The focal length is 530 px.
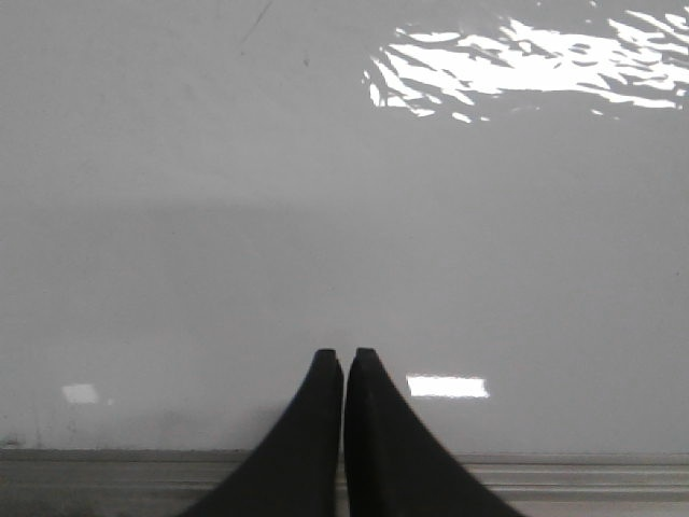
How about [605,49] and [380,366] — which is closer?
[380,366]

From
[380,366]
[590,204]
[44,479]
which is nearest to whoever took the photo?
[380,366]

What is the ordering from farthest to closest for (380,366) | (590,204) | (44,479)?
(590,204) → (44,479) → (380,366)

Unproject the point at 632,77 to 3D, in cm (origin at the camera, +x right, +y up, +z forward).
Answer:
(9.3, 5.2, 17.4)

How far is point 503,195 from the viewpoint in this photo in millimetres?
170

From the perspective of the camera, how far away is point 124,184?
0.560ft

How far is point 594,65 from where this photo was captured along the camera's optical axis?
0.17 m

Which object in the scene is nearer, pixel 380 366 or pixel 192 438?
pixel 380 366

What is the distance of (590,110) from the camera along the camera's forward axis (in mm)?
173

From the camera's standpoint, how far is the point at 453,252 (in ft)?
0.55

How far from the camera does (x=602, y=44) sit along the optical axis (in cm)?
17.6

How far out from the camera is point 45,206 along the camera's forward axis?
0.557 ft

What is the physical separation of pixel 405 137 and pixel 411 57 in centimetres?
2.7

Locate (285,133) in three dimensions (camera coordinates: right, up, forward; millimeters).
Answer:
(-19, 34, 173)

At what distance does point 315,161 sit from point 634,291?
0.351 feet

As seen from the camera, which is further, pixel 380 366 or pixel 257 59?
pixel 257 59

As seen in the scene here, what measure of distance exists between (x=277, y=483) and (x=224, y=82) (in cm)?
13.9

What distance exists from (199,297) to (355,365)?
0.08 m

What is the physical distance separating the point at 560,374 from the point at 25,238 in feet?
0.56

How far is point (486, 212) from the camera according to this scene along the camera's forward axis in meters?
0.17

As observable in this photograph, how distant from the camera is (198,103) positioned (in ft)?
0.57

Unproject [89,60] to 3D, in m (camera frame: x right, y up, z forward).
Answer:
(-0.084, 0.058, 0.176)

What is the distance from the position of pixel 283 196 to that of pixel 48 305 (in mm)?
80
